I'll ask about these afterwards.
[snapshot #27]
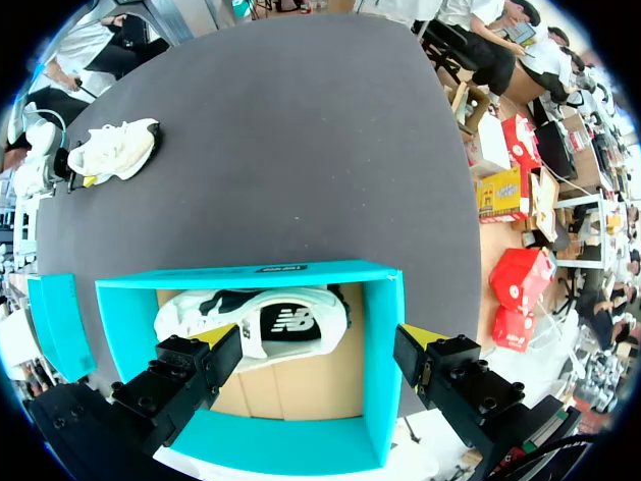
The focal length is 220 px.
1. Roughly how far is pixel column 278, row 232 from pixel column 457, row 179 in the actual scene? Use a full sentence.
A string stretched from pixel column 278, row 232 to pixel column 457, row 179 would measure 32.2 cm.
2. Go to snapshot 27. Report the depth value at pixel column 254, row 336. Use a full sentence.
Pixel column 254, row 336 sits 19.7 cm from the camera.
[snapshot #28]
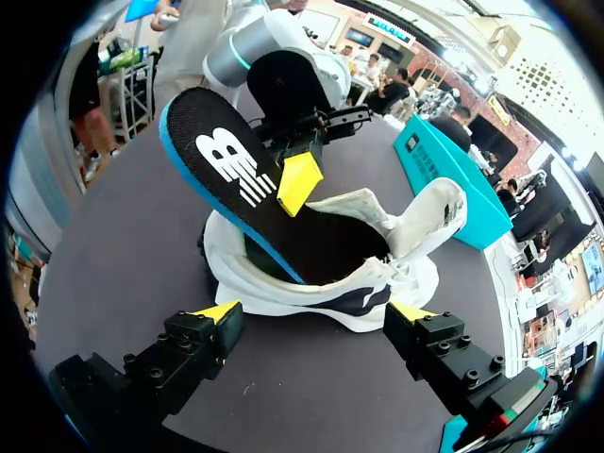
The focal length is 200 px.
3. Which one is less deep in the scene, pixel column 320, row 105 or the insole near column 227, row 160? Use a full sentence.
Between pixel column 320, row 105 and the insole near column 227, row 160, the one that comes first in depth is the insole near column 227, row 160.
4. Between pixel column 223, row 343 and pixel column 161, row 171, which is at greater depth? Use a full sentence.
In terms of distance to the camera, between pixel column 223, row 343 and pixel column 161, row 171 the larger belongs to pixel column 161, row 171.
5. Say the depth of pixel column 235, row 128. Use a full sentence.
Seen from the camera, pixel column 235, row 128 lies at a depth of 9.5 cm.
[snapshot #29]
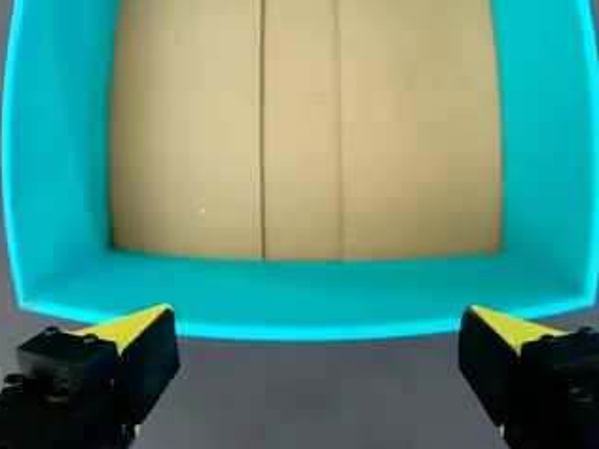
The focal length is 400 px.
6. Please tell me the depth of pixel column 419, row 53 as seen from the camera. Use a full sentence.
In camera coordinates, pixel column 419, row 53 has a depth of 30.9 cm.
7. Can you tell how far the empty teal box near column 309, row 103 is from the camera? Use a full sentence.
The empty teal box near column 309, row 103 appears at a camera distance of 32.1 cm.
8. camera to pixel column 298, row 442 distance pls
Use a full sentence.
Pixel column 298, row 442 has a depth from the camera of 38.1 cm.
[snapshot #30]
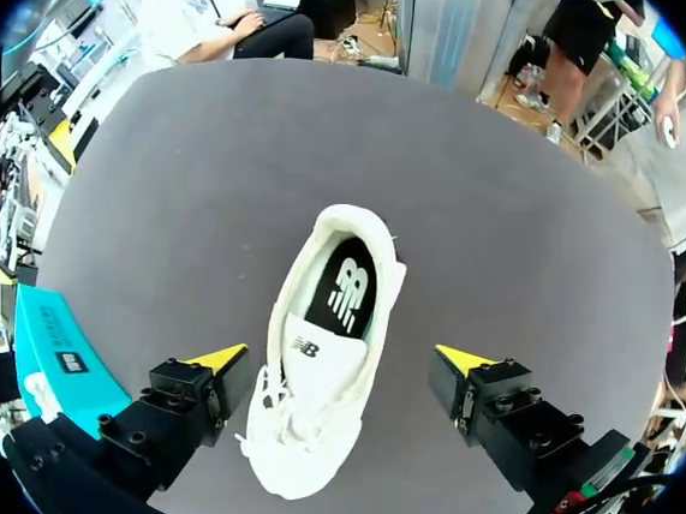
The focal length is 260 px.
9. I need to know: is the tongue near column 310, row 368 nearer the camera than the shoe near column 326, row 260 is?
yes
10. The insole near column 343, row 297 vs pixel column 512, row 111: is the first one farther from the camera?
no
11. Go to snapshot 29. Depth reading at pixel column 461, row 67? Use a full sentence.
The range from the camera to pixel column 461, row 67 is 31.0 cm.
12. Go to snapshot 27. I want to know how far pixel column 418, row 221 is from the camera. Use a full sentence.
Seen from the camera, pixel column 418, row 221 lies at a depth of 31.6 cm.
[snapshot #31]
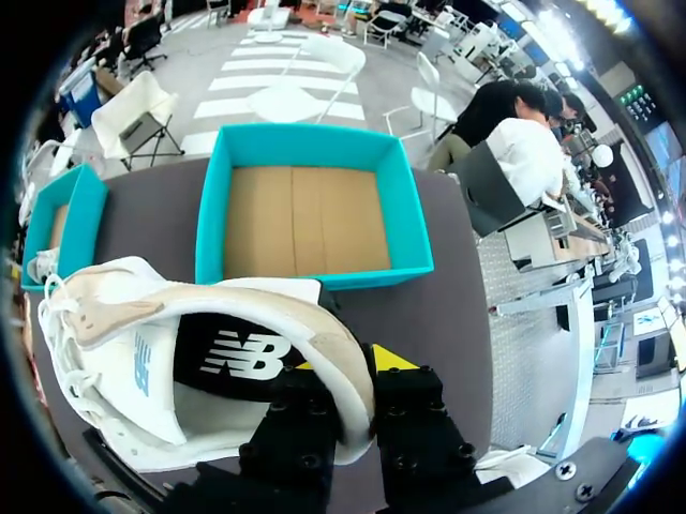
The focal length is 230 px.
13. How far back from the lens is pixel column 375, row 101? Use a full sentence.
The camera is separated from pixel column 375, row 101 by 183.4 cm.
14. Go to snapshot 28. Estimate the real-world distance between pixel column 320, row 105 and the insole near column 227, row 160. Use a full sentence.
Going straight from pixel column 320, row 105 to the insole near column 227, row 160 covers 12.5 cm.
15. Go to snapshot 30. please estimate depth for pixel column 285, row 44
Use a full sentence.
Pixel column 285, row 44 has a depth from the camera of 76.7 cm.
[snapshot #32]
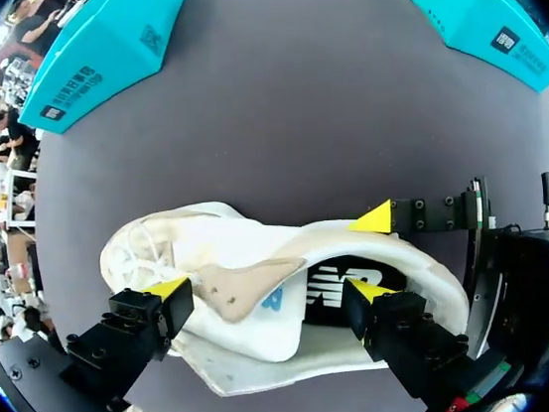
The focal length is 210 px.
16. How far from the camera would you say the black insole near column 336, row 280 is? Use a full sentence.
From where the picture was taken, the black insole near column 336, row 280 is about 13.5 cm away.
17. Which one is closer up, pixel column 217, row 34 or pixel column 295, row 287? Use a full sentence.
When pixel column 217, row 34 and pixel column 295, row 287 are compared by distance to the camera, the closer is pixel column 295, row 287.
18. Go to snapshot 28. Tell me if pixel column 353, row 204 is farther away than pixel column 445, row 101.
no
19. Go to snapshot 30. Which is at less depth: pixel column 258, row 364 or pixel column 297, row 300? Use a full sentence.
Between pixel column 297, row 300 and pixel column 258, row 364, the nearer to the camera turns out to be pixel column 297, row 300.
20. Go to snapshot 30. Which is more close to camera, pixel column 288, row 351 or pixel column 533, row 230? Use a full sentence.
Of pixel column 288, row 351 and pixel column 533, row 230, the one in front from the camera's view is pixel column 288, row 351.
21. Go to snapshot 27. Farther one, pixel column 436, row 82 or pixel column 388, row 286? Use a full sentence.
Given pixel column 436, row 82 and pixel column 388, row 286, the farther one from the lens is pixel column 436, row 82.
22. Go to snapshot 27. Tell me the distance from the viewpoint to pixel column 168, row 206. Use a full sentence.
Seen from the camera, pixel column 168, row 206 lies at a depth of 30.7 cm.
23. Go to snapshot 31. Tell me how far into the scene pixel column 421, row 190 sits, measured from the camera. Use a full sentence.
The picture puts pixel column 421, row 190 at a depth of 61.1 cm.
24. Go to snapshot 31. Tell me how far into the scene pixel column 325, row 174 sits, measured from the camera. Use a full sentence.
Measured from the camera, pixel column 325, row 174 is 50.3 cm away.
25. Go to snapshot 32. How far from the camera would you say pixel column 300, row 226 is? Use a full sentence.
Pixel column 300, row 226 sits 18.0 cm from the camera.
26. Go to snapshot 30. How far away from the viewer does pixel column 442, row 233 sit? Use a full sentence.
Pixel column 442, row 233 is at a depth of 26.5 cm.
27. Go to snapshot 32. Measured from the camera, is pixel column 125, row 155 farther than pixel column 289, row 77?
yes
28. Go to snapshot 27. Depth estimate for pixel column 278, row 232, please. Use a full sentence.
Along the camera's viewing axis, pixel column 278, row 232 is 31.0 cm out.
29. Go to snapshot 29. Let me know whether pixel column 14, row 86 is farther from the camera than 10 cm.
yes
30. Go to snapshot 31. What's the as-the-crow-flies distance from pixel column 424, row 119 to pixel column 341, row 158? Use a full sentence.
The real-world distance between pixel column 424, row 119 and pixel column 341, row 158 is approximately 214.0 cm.
